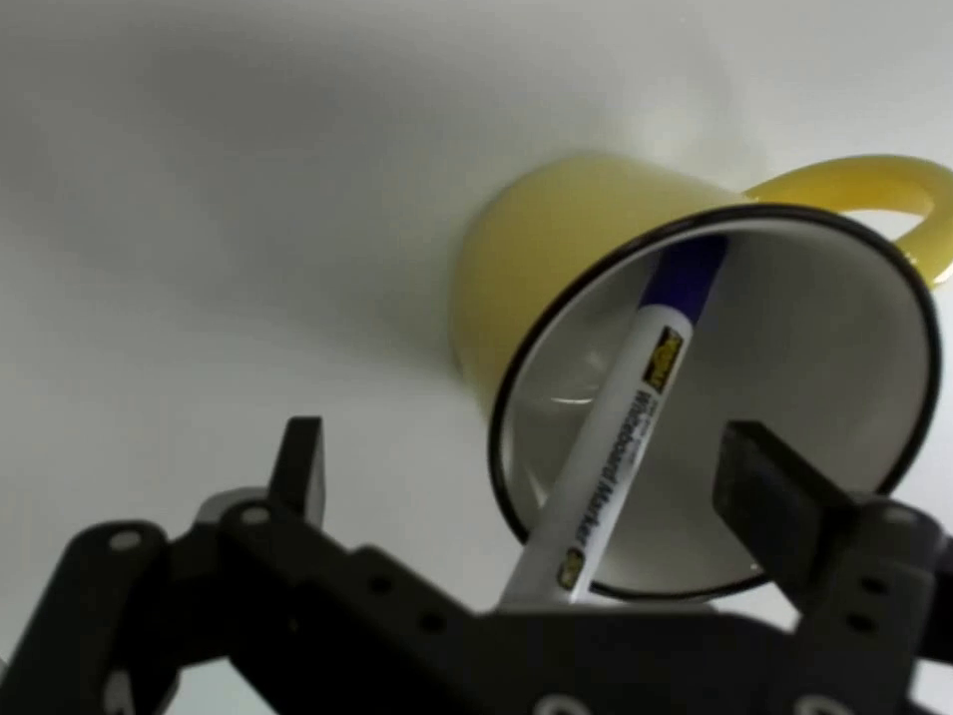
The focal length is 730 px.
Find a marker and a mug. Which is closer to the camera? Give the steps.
Marker: pixel (567, 543), depth ≈ 14.1 cm
Mug: pixel (815, 352), depth ≈ 18.1 cm
Comparison: 14.1 < 18.1
Closer to the camera: marker
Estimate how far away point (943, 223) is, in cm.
15.7
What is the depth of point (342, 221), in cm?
21.7
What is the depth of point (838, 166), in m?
0.174
